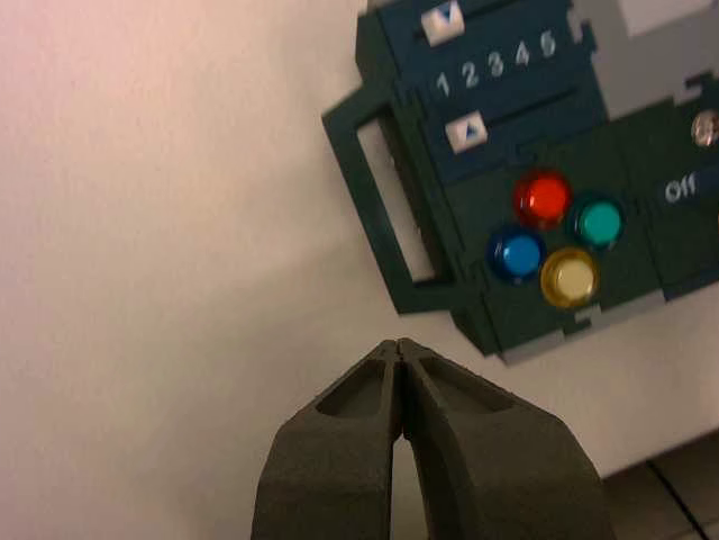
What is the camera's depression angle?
about 83 degrees
